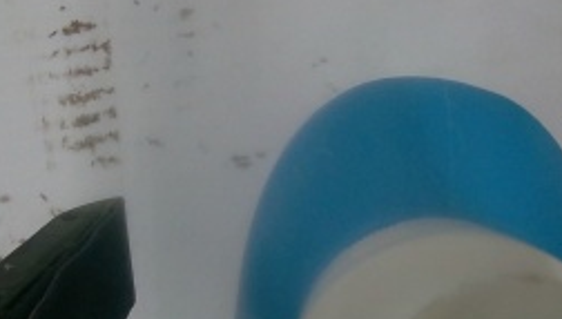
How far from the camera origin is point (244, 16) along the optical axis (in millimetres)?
232

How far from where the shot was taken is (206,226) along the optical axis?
0.773 feet

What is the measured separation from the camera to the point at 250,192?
23.3 centimetres

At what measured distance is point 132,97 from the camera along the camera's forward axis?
238 mm

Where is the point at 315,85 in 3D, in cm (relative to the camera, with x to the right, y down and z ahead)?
(1.6, -3.4, 22.9)

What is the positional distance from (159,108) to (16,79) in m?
0.07

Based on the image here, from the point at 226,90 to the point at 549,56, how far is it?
149 mm

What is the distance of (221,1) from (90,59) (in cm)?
7.0

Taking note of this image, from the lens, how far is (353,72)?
22.8cm

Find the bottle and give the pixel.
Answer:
(415, 155)

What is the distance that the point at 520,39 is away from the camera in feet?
0.72

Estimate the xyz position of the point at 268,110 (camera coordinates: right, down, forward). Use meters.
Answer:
(-0.006, -0.023, 0.232)

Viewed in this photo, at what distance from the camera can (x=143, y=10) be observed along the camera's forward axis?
0.24 m

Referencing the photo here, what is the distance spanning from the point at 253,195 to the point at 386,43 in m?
0.09

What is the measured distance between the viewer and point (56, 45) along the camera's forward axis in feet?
0.79
